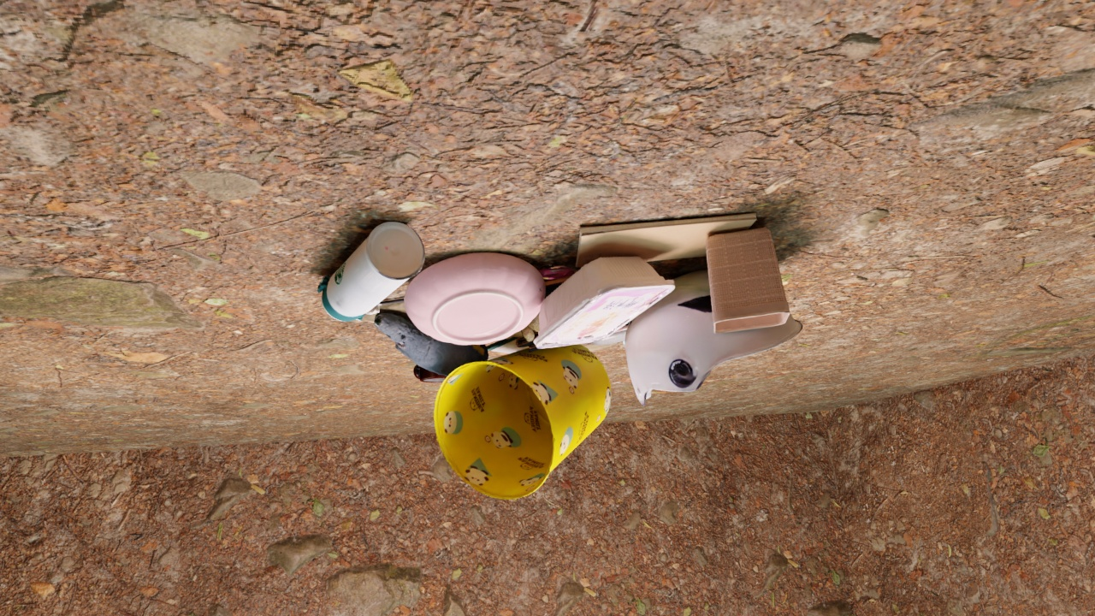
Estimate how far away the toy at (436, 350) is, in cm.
136.1
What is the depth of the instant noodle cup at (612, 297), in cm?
104.2
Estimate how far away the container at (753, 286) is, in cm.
97.9
